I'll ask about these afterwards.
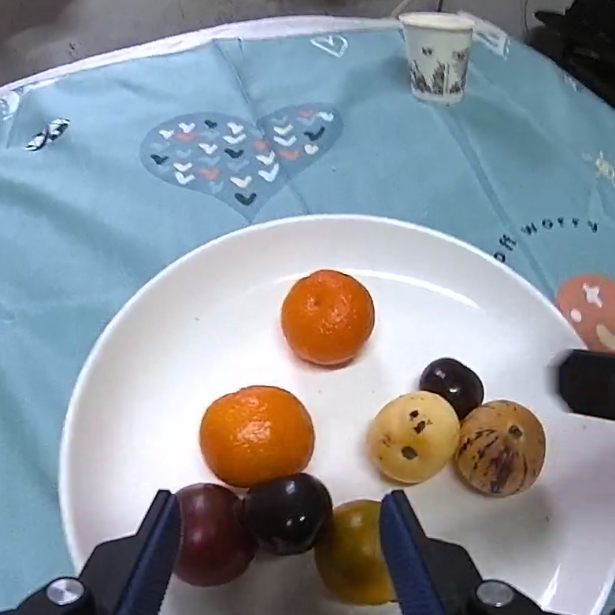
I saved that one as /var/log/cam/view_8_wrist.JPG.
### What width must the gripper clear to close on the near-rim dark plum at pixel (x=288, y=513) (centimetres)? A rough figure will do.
roughly 3 centimetres

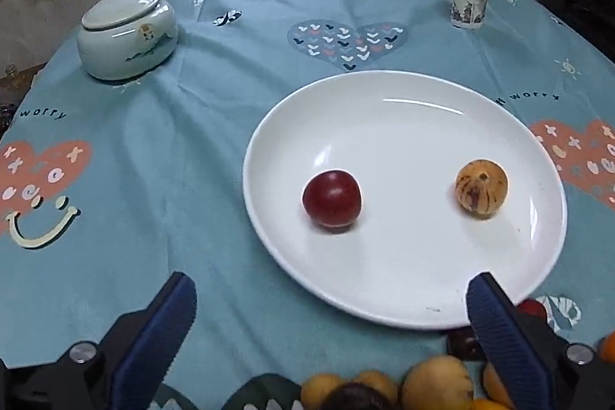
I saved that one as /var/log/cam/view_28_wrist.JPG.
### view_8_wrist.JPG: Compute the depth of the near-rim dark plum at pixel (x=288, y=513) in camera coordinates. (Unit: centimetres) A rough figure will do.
Approximately 16 centimetres.

